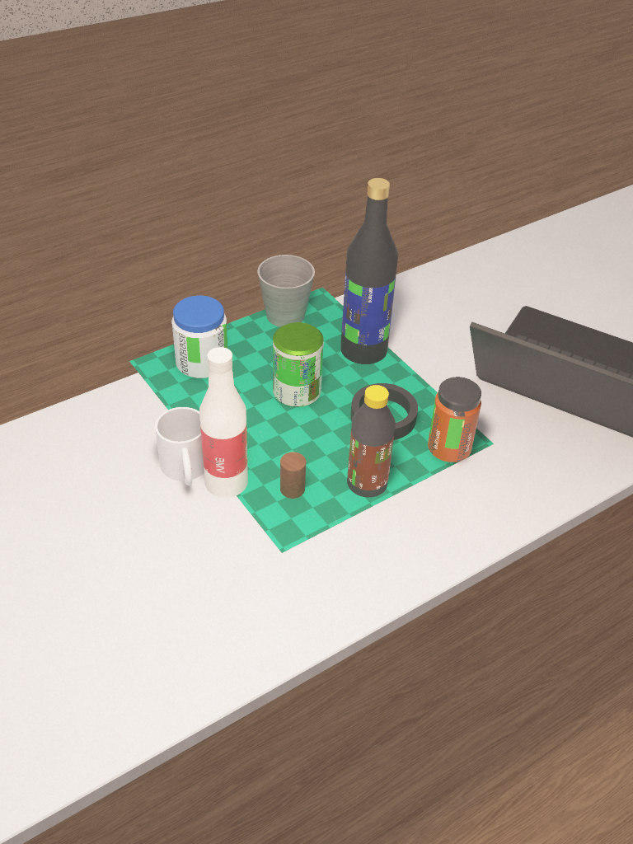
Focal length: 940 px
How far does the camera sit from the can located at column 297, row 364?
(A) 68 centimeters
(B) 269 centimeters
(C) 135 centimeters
(C)
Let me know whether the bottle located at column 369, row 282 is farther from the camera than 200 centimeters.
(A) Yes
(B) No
(B)
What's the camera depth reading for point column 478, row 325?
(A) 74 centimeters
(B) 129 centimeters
(B)
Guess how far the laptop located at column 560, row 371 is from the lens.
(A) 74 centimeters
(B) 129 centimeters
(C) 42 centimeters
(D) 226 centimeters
(B)
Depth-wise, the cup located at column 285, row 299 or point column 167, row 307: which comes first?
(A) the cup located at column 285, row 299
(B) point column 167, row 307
(A)
